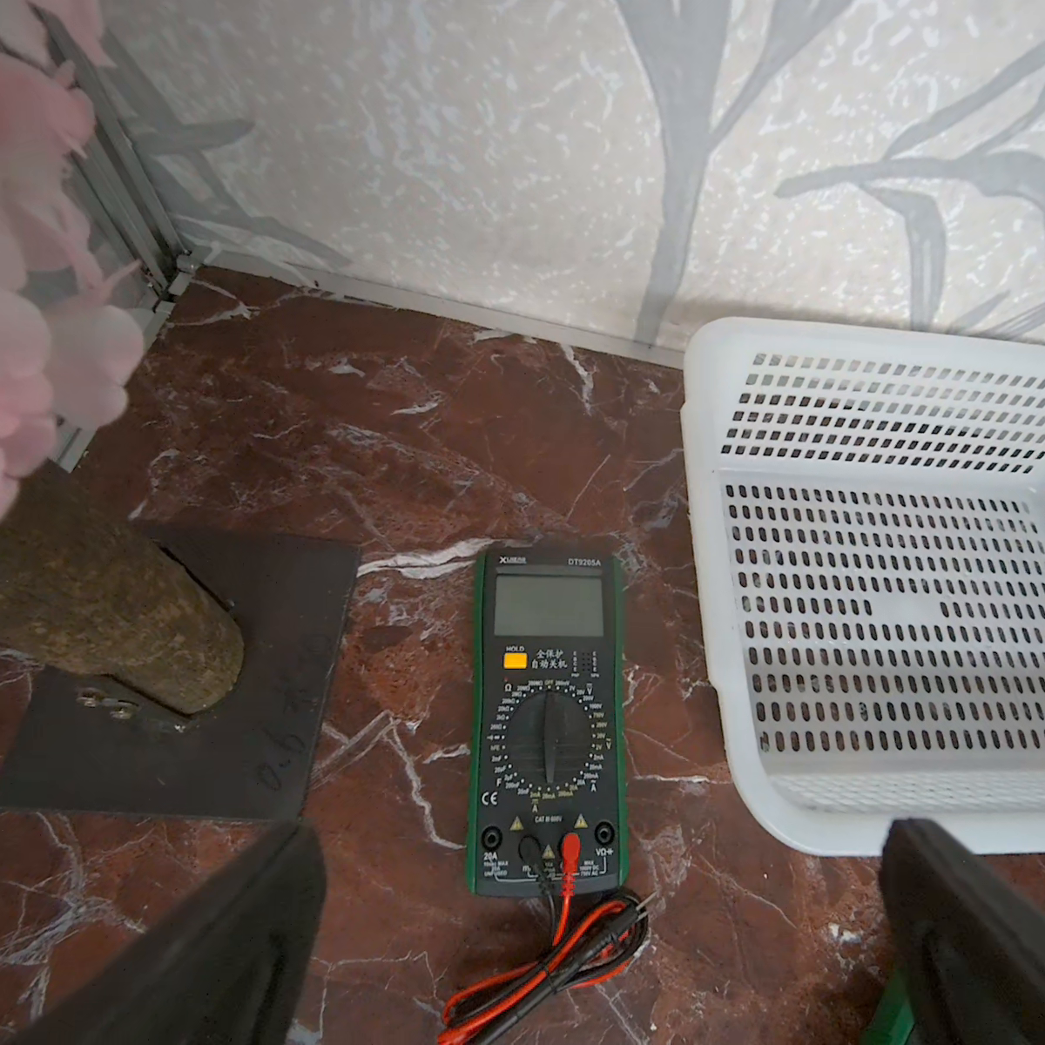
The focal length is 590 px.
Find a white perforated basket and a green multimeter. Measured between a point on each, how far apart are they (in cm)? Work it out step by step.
White perforated basket: at (1025, 640), depth: about 39.8 cm
Green multimeter: at (549, 771), depth: about 29.7 cm
Gap across the image: about 31.8 cm
Depth gap = 39.8 - 29.7 = 10.1 cm
Distance = sqrt(gap across the image^2 + depth gap^2) = sqrt(31.8^2 + 10.1^2) = 33.4 cm
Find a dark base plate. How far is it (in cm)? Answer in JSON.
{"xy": [84, 764], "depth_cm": 28.9}
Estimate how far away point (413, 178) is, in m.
0.402
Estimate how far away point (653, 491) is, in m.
0.412
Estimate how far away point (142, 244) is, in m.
0.436
